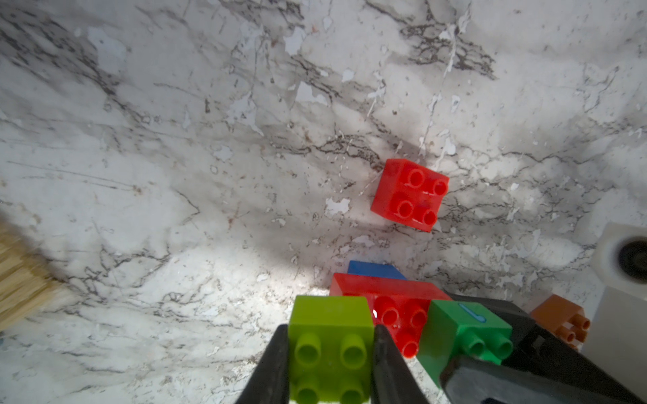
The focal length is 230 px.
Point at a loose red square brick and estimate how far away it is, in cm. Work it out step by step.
Position in the image: (409, 194)
Endpoints: (378, 183), (440, 204)
Size in the image = sqrt((440 - 378)**2 + (204 - 183)**2) = 65 px
True size ~ 3.6 cm
Depth = focal length * true size / size in the image = 230 * 3.6 / 65 = 12.7 cm
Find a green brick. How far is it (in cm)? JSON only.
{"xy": [462, 328], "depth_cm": 9.7}
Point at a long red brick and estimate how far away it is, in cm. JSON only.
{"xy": [381, 294], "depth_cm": 10.9}
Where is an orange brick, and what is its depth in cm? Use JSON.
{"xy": [560, 322], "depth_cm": 17.8}
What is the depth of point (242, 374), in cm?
14.4
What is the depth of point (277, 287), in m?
0.139
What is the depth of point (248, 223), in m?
0.128
